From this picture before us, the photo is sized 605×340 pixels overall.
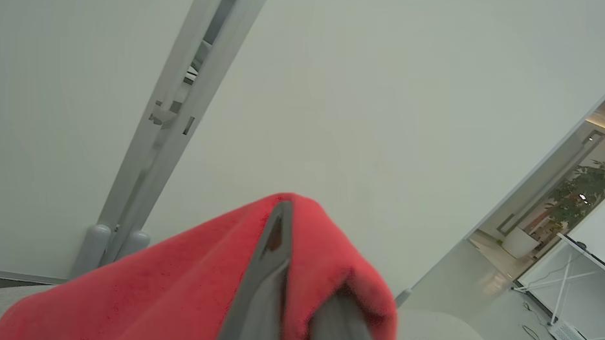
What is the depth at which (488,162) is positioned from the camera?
2.948 feet

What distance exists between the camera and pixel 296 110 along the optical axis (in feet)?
1.918

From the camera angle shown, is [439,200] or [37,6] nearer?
[37,6]

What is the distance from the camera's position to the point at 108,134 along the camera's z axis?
18.95 inches

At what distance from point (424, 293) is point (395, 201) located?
4.767 feet

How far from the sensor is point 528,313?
289.6 centimetres

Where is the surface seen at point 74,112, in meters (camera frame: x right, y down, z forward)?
(-0.334, -0.085, 0.445)

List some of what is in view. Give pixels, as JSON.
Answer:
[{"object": "red garment", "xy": [129, 329]}]

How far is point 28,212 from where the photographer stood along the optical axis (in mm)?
492

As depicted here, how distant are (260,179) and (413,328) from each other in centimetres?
45.5

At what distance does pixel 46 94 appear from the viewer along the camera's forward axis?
1.374 feet

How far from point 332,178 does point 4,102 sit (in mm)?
576

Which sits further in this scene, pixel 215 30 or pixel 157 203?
pixel 157 203

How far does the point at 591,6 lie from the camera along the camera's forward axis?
27.70 inches

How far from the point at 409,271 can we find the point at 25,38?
3.716 feet

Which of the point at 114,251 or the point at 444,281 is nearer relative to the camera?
the point at 114,251

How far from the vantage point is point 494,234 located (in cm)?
416.4

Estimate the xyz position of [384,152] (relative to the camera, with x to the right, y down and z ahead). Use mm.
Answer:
(183, -37, 727)
